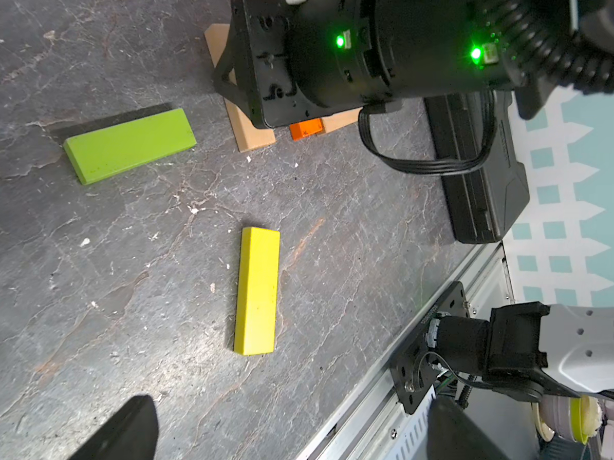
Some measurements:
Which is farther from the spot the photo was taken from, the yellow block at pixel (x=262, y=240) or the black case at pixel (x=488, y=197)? the black case
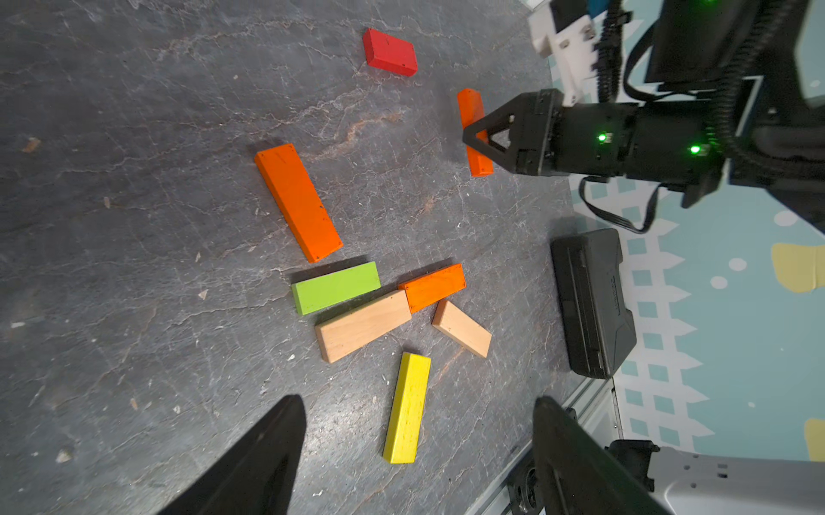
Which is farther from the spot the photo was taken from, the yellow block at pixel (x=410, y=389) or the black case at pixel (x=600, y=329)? the black case
